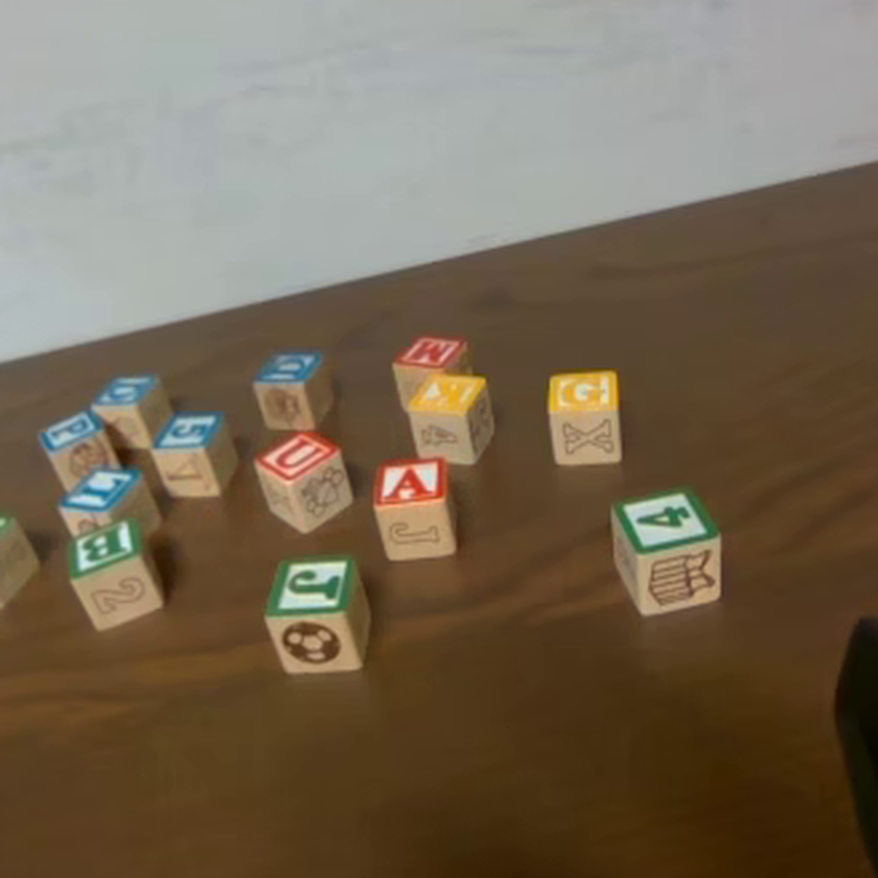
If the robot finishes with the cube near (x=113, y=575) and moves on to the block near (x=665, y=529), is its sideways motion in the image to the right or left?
right
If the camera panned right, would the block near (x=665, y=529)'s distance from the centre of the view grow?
no
